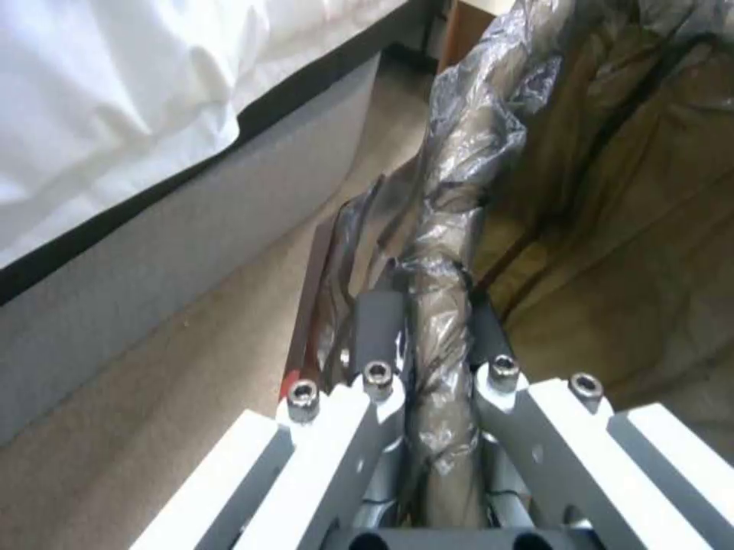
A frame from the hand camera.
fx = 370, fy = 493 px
Compared with the spot at pixel column 130, row 24, the spot at pixel column 82, row 440 is farther from the lens by 16.8 cm.
Depth-wise, the spot at pixel column 82, row 258 exceeds the spot at pixel column 24, row 95 by 16.0 cm.
Of the pair the spot at pixel column 80, row 461 and the spot at pixel column 404, row 107, the one farther out is the spot at pixel column 404, row 107.
The spot at pixel column 177, row 207 appears at a camera distance of 42.0 cm.
From the spot at pixel column 80, row 461 to the spot at pixel column 24, row 95 it is 30.7 cm.
